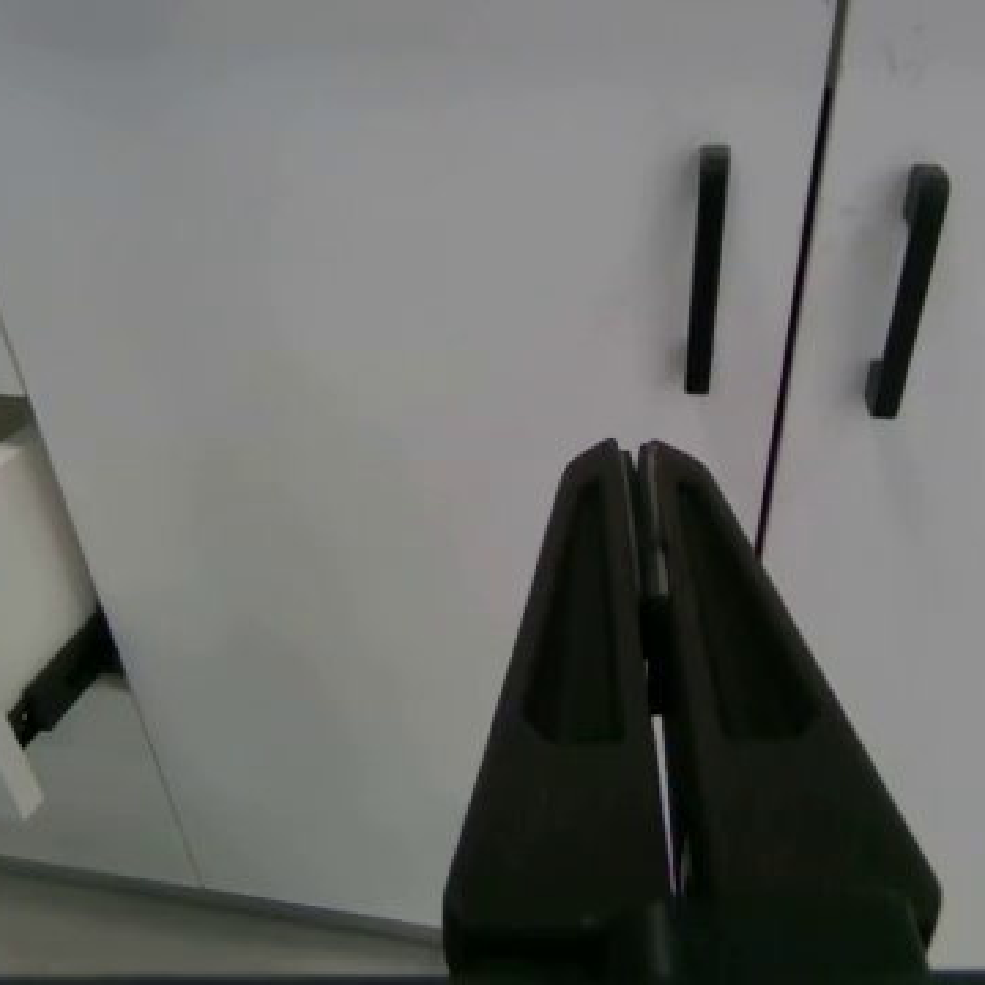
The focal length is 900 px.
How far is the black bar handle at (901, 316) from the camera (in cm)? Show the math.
True size ≈ 11.3 cm
Endpoints: (881, 415), (933, 166)
Apparent size = sqrt((933 - 881)^2 + (415 - 166)^2) = 254 px
Depth = focal length * true size / apparent size = 900 * 11.3 / 254 = 40.0 cm
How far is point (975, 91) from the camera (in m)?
0.36
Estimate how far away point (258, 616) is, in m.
0.56
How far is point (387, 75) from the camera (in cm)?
37.6
